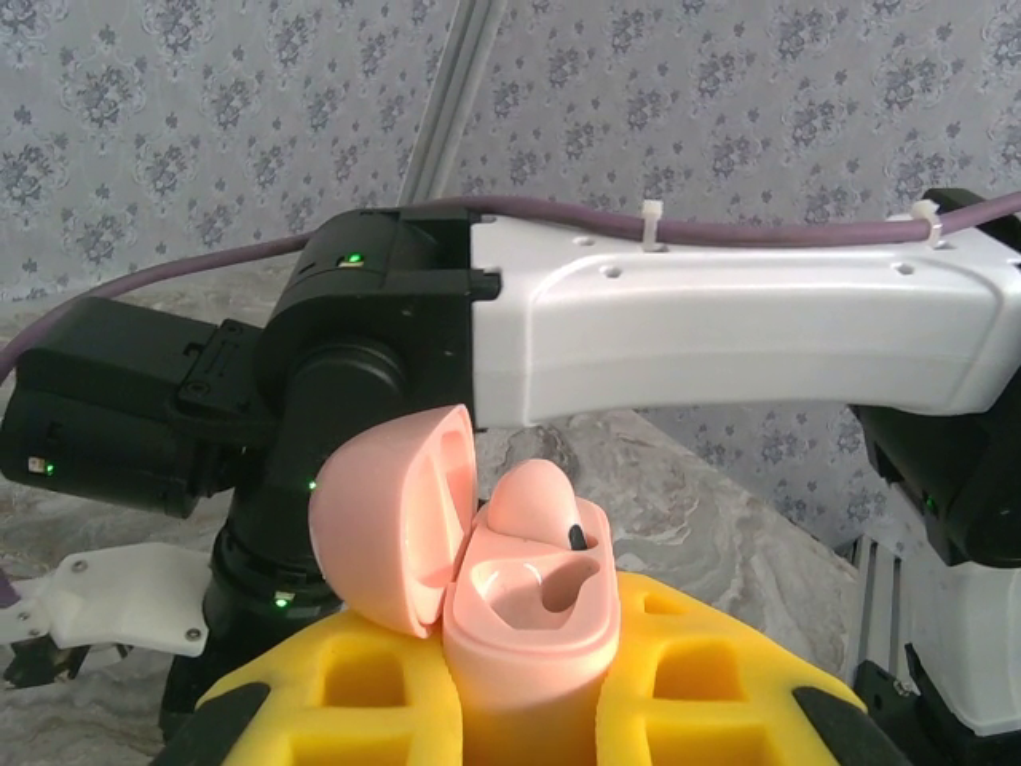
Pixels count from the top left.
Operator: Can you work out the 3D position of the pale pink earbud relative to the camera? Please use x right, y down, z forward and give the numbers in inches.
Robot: (0.1, 0.7, 3.4)
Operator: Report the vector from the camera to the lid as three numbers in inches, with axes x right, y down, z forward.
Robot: (-0.5, 0.5, 2.6)
